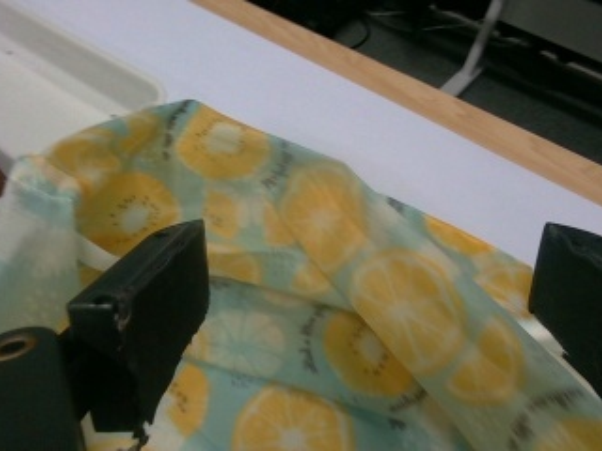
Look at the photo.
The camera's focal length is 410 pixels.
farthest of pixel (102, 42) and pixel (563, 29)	Pixel (563, 29).
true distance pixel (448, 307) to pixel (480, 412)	37 mm.
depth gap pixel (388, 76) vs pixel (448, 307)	262 mm.
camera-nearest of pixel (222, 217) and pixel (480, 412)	Pixel (480, 412).
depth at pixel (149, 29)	380 mm.
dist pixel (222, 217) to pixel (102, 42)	247 mm.
